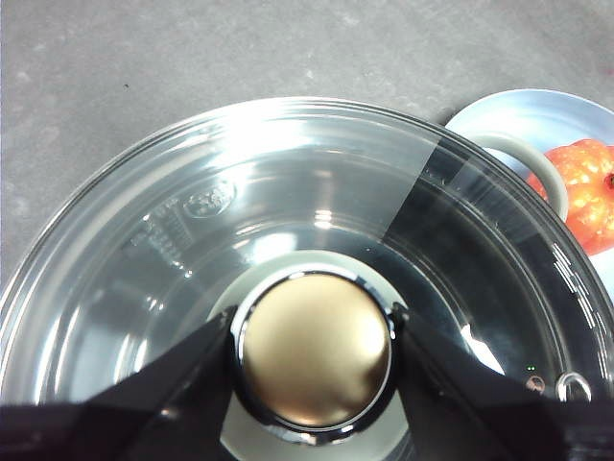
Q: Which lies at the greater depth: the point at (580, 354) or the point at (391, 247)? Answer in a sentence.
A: Of the point at (580, 354) and the point at (391, 247), the more distant from the viewpoint is the point at (391, 247).
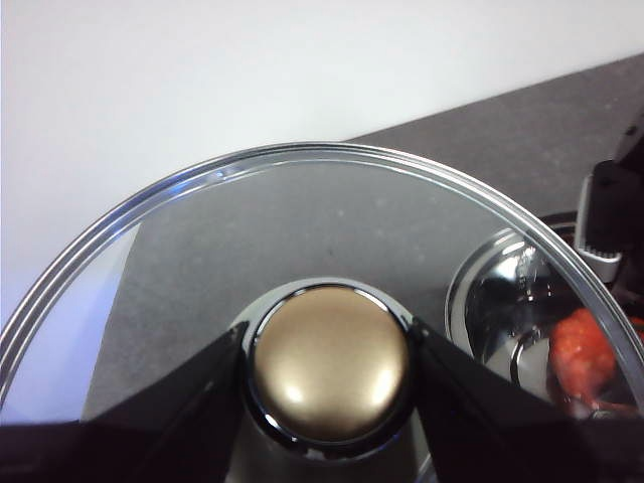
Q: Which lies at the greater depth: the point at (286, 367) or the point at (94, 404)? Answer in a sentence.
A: Of the point at (286, 367) and the point at (94, 404), the more distant from the viewpoint is the point at (94, 404).
